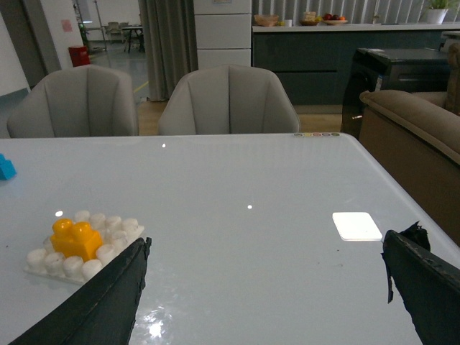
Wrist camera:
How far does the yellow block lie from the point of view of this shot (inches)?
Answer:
16.0
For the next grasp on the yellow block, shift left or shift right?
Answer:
left
